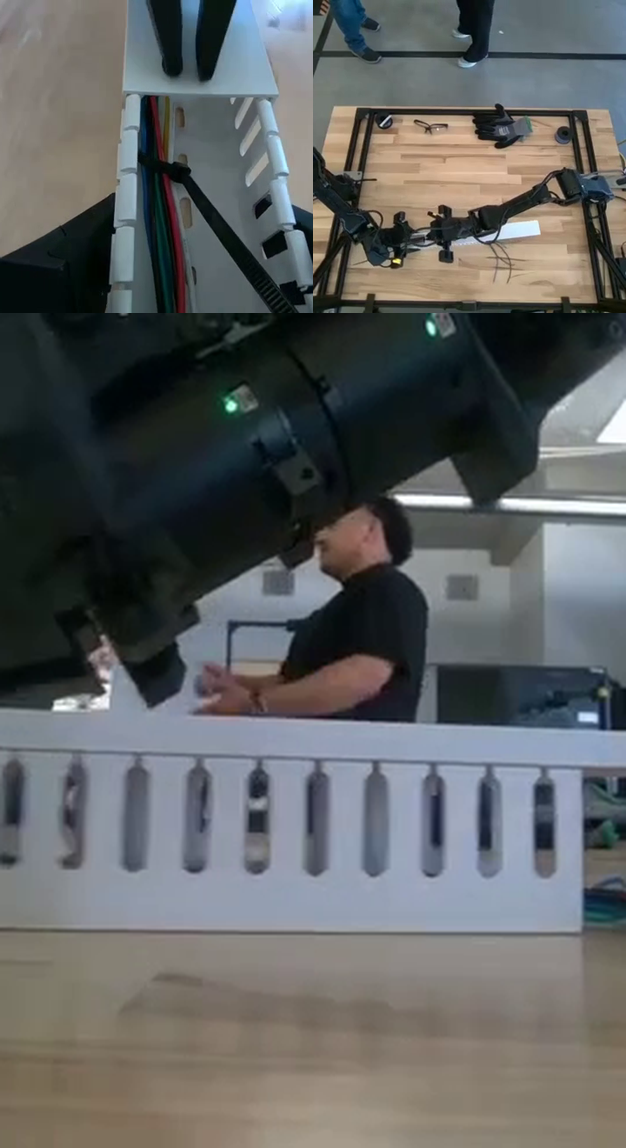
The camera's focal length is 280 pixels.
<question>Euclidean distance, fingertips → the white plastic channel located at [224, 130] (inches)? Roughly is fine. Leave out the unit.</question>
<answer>2</answer>
